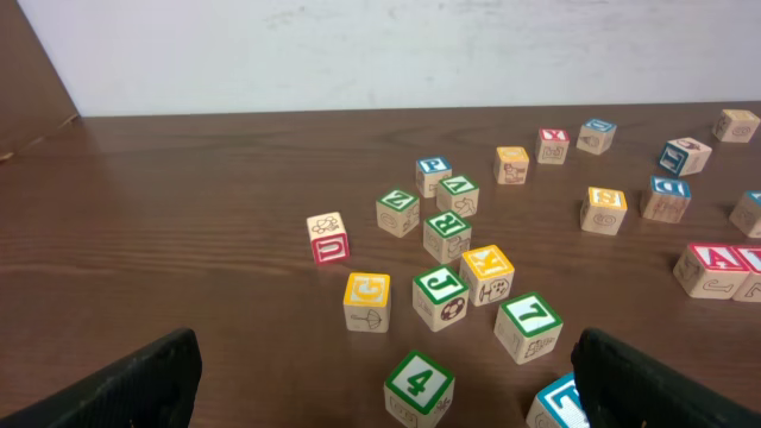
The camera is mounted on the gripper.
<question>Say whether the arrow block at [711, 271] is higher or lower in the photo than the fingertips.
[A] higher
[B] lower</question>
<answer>A</answer>
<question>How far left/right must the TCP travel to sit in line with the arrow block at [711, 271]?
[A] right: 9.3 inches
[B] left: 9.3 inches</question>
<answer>A</answer>
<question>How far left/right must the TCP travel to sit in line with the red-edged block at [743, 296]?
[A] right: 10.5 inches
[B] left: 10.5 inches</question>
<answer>A</answer>
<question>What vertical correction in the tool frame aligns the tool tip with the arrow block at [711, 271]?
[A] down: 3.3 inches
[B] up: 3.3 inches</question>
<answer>A</answer>
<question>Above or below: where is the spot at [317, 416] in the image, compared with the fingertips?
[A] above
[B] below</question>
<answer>B</answer>
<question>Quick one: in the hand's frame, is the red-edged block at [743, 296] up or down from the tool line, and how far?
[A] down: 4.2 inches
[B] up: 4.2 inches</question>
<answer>A</answer>
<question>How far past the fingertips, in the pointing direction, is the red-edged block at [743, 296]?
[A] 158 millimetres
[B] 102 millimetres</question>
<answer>A</answer>
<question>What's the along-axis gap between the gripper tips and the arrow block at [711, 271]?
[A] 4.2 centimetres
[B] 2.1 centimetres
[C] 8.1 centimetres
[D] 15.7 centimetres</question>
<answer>D</answer>
